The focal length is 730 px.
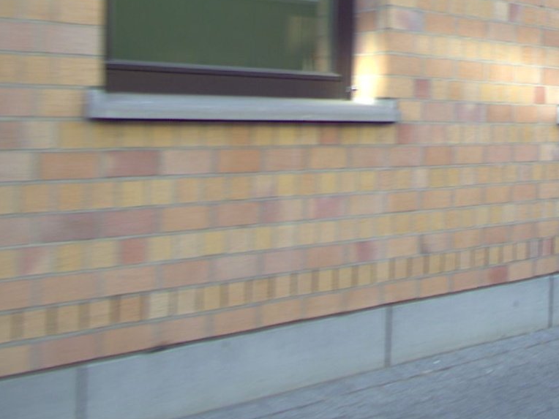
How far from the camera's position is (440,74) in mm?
4102

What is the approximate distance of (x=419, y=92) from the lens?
160 inches

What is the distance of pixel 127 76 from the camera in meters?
3.69

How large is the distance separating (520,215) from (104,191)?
2.58 m

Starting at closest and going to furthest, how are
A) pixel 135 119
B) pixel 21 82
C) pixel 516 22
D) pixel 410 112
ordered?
pixel 21 82 → pixel 135 119 → pixel 410 112 → pixel 516 22

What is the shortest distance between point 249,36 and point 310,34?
0.36 metres

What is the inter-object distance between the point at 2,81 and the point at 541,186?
10.6ft

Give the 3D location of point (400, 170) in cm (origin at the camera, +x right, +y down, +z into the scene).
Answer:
(69, -20, 407)

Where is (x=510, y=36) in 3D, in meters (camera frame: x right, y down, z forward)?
(1.44, -1.04, 4.32)

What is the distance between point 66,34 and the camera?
3.17 metres

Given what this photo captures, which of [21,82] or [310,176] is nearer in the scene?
[21,82]

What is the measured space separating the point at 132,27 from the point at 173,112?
575 millimetres

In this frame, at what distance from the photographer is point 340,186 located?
3.88 m

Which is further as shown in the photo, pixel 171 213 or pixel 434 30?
pixel 434 30

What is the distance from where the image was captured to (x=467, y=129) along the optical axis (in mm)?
4260

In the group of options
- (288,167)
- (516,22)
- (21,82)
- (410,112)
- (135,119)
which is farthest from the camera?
(516,22)

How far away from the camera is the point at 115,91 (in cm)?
353

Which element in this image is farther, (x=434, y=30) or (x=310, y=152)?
(x=434, y=30)

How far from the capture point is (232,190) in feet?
11.8

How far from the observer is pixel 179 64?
3781 mm

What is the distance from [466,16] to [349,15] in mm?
703

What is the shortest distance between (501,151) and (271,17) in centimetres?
163

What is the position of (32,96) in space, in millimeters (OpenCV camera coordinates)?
(-971, -449, 3143)
